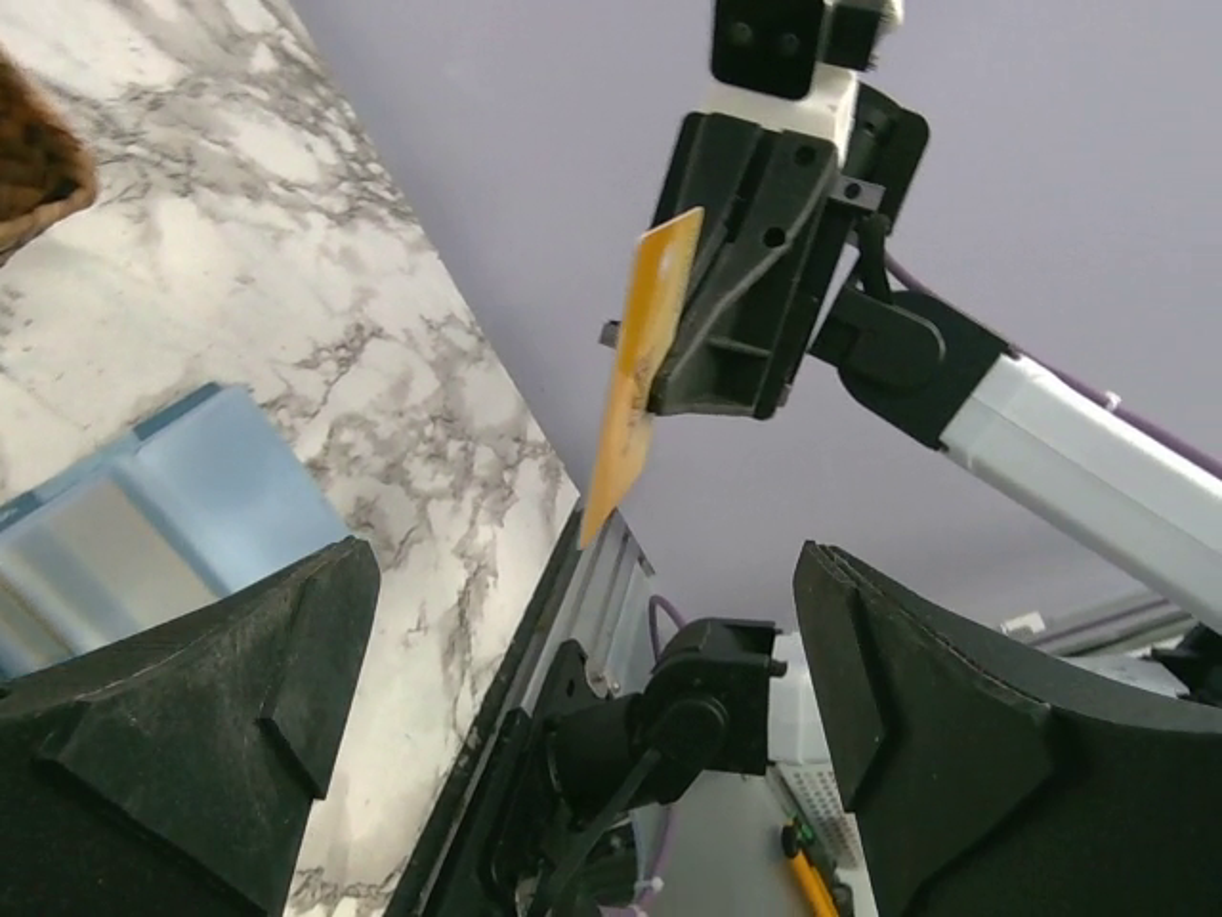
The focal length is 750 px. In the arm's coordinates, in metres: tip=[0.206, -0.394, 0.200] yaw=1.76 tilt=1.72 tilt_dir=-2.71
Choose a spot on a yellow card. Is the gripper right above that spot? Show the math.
Yellow card: at (669, 247)
Going straight down, the gripper lands at: (7, 833)
Gap right in the picture ~ -0.025 m (measured parallel to the ground, though from here the point appears right of the landing spot)
Gap up in the picture ~ 0.070 m
Picture right, in the arm's axes = (cos(yaw), sin(yaw)) = (cos(1.76), sin(1.76)) = (-0.188, 0.982)
Picture up, in the arm's axes = (-sin(yaw), cos(yaw)) = (-0.982, -0.188)
Move = gap right * picture right + gap up * picture up = -0.025 * (-0.188, 0.982) + 0.070 * (-0.982, -0.188) = (-0.064, -0.038) m
New position = tip + move = (0.206, -0.394) + (-0.064, -0.038) = (0.142, -0.432) m
Length of the move = sqrt((-0.064)**2 + (-0.038)**2) = 0.074 m
Lined up (within 0.02 m)? 0.074 >= 0.02, so no
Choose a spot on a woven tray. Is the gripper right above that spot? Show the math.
Woven tray: at (48, 172)
Going straight down, the gripper lands at: (7, 833)
Gap right in the picture ~ -0.125 m (measured parallel to the ground, though from here the point appears right of the landing spot)
Gap up in the picture ~ 0.117 m
Picture right, in the arm's axes = (cos(yaw), sin(yaw)) = (cos(1.76), sin(1.76)) = (-0.188, 0.982)
Picture up, in the arm's axes = (-sin(yaw), cos(yaw)) = (-0.982, -0.188)
Move = gap right * picture right + gap up * picture up = -0.125 * (-0.188, 0.982) + 0.117 * (-0.982, -0.188) = (-0.091, -0.145) m
New position = tip + move = (0.206, -0.394) + (-0.091, -0.145) = (0.115, -0.539) m
Length of the move = sqrt((-0.091)**2 + (-0.145)**2) = 0.171 m
Lined up (within 0.02 m)? 0.171 >= 0.02, so no
